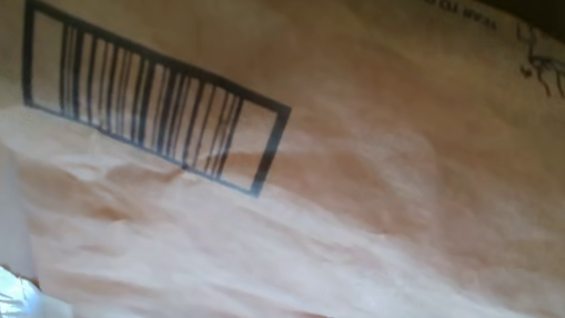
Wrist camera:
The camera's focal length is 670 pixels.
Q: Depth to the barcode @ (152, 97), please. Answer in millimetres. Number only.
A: 178
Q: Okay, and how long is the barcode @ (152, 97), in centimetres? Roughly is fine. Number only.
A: 7
